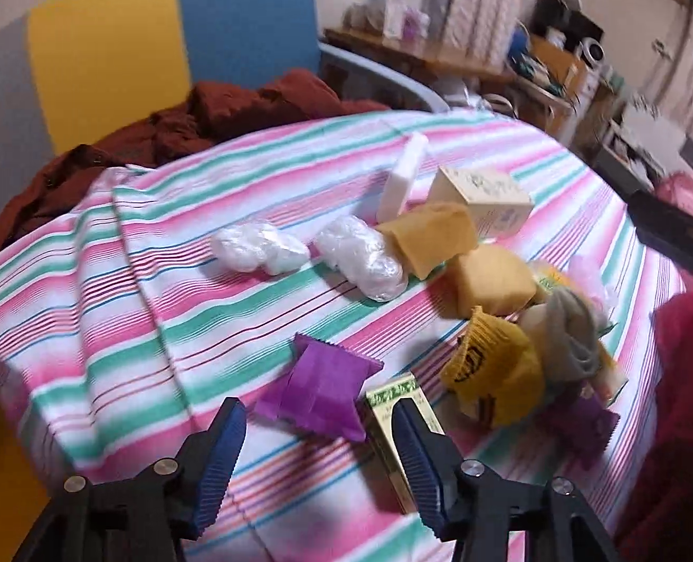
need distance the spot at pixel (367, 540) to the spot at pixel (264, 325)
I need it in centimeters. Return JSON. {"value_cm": 14.9}
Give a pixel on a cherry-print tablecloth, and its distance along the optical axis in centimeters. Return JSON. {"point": null, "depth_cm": null}
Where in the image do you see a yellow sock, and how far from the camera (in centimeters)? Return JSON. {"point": [494, 371], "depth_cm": 16.7}
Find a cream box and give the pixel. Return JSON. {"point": [484, 200]}
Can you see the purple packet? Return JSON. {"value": true}
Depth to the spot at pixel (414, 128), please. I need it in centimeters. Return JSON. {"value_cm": 41.6}
